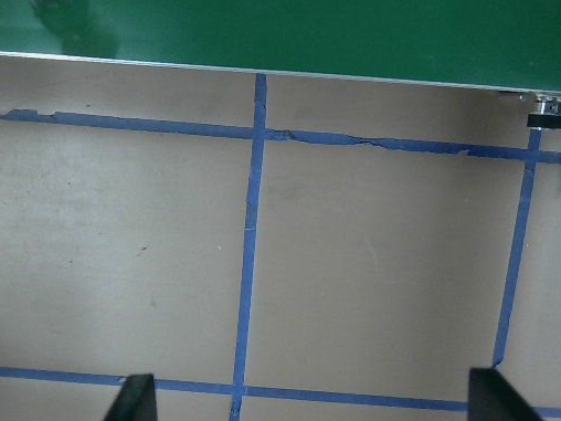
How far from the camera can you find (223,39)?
357 millimetres

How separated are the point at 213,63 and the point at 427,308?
28.9 centimetres

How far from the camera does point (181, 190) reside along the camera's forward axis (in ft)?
1.475

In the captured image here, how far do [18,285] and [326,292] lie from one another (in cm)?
27.9

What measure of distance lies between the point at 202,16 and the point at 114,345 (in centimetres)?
30.4

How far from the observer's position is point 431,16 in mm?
358

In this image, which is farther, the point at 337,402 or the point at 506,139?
the point at 337,402

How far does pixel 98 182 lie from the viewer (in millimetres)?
447

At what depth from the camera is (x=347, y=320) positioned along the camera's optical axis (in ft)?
1.556

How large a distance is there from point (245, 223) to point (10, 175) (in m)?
0.210

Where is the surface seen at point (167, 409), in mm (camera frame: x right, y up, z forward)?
(-107, -188, 488)

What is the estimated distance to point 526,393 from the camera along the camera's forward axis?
0.491 metres

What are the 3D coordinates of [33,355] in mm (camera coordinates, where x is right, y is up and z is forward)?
(-229, -134, 476)

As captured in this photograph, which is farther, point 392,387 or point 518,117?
point 392,387

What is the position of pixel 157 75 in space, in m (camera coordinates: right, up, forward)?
(-0.104, 0.114, 0.430)

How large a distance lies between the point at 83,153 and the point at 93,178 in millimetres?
23

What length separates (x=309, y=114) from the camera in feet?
1.440

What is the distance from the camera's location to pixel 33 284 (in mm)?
463

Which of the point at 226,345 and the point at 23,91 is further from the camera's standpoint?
the point at 226,345

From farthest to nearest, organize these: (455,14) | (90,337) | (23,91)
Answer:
(90,337) > (23,91) > (455,14)

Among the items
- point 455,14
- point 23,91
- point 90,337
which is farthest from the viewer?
point 90,337

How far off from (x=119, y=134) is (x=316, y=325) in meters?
0.245

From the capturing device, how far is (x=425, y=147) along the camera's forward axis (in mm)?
445
